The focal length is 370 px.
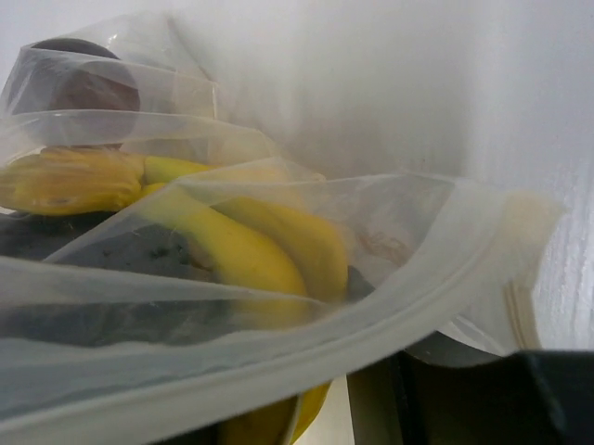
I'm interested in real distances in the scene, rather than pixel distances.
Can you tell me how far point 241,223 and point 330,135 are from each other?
0.07 m

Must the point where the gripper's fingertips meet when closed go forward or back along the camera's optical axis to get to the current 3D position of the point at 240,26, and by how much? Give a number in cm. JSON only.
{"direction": "forward", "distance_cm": 2.0}

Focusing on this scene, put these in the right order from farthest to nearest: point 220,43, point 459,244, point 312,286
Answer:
point 220,43 → point 459,244 → point 312,286

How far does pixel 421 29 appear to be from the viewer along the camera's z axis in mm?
133

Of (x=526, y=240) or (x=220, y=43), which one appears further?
(x=220, y=43)

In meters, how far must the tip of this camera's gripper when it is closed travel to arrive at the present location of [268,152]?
0.06

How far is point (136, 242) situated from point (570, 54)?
0.14 m

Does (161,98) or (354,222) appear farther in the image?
(161,98)

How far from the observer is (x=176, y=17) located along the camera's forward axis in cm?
18.6

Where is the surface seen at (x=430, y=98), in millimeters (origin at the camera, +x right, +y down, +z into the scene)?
(49, -47, 134)

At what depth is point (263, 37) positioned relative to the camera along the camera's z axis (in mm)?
164

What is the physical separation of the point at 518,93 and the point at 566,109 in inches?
0.60

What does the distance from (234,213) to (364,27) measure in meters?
0.10

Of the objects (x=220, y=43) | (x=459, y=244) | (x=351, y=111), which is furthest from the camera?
(x=220, y=43)

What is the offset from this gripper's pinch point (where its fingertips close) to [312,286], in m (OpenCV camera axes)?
(0.008, -0.004, -0.050)

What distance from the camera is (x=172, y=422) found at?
0.04 m

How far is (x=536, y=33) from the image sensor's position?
117 millimetres

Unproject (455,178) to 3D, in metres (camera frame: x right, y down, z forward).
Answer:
(0.058, -0.017, 0.132)

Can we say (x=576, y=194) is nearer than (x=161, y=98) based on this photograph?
Yes

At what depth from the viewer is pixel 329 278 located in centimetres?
10.0

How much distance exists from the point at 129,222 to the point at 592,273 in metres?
0.14

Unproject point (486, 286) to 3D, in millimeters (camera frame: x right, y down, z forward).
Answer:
(64, 21, 122)

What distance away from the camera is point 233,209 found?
0.10 metres

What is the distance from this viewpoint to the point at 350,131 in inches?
5.89

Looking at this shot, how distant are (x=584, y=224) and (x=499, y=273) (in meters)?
0.03

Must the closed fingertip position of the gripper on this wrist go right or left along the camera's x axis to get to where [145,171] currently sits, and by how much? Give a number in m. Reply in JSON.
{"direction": "left", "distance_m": 0.042}

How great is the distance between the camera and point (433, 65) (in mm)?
132
